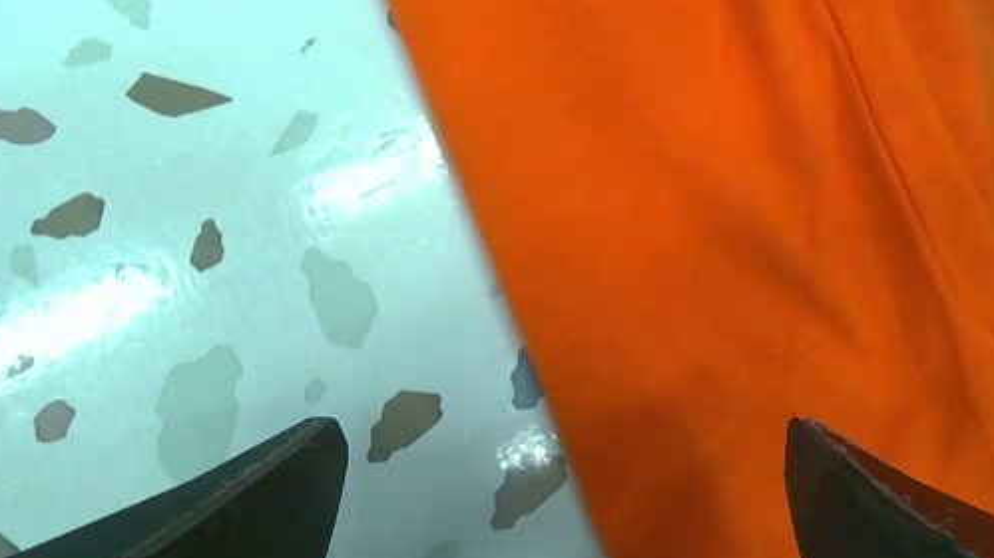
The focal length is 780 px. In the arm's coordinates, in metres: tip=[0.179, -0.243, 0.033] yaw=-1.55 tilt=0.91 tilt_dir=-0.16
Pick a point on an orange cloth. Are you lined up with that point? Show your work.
Orange cloth: pixel (833, 116)
Where the gripper would land if it went straight down: (539, 422)
Error right in the image ≈ 0.072 m
Error up in the image ≈ 0.073 m
Image right, in the arm's axes = (cos(yaw), sin(yaw)) = (cos(-1.55), sin(-1.55)) = (0.021, -1.000)
Image up, in the arm's axes = (-sin(yaw), cos(yaw)) = (1.000, 0.021)
Move = error right × image right + error up × image up = 0.072 × (0.021, -1.000) + 0.073 × (1.000, 0.021) = (0.075, -0.070) m
New position = tip + move = (0.179, -0.243) + (0.075, -0.070) = (0.254, -0.313) m
Length of the move = √(0.075² + (-0.070)²) = 0.103 m
Lined up (within 0.02 m)? 0.103 ≥ 0.02, so no
